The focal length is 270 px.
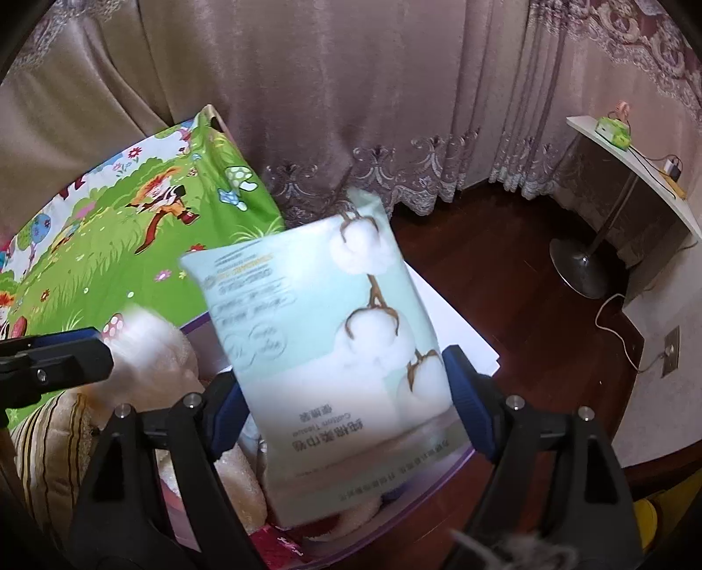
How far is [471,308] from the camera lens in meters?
0.942

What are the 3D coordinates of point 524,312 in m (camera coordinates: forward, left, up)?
(0.920, -0.682, -0.156)

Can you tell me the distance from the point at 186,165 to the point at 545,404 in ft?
4.103

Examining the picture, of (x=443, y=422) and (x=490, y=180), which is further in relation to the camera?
(x=490, y=180)

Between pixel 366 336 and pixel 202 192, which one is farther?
pixel 202 192

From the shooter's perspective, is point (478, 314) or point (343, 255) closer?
point (343, 255)

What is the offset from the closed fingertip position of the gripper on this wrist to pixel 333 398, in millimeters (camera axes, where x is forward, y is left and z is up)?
(-44, 8, -6)

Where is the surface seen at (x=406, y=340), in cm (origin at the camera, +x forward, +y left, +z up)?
(9.7, -1.9, -2.5)

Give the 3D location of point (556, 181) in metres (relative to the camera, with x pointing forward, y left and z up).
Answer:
(1.185, -1.183, 0.536)

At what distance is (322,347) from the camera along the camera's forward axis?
0.292 ft

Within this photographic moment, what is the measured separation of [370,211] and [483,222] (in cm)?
132.3

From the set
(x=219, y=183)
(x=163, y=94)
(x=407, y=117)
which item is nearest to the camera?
(x=219, y=183)

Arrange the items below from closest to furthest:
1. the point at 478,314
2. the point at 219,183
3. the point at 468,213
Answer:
the point at 219,183 < the point at 478,314 < the point at 468,213

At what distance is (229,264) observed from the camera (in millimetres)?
91

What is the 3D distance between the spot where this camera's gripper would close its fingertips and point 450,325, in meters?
0.260

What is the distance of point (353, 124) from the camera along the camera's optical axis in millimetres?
719

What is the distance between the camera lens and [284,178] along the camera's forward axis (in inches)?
29.50

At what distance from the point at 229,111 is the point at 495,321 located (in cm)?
110.0

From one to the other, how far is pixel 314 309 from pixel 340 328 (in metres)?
0.011

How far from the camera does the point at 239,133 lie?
1.979 feet

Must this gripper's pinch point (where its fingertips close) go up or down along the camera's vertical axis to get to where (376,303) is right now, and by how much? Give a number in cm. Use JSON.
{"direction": "up", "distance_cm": 2.6}

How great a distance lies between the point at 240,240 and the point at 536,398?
98.7 cm

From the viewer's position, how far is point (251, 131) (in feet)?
1.980

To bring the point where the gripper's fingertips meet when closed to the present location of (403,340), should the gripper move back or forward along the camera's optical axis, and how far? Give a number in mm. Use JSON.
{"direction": "back", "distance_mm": 32}

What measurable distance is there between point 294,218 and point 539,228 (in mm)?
1275

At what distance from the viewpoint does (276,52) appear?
0.443 metres

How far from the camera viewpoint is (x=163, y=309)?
9.65 inches
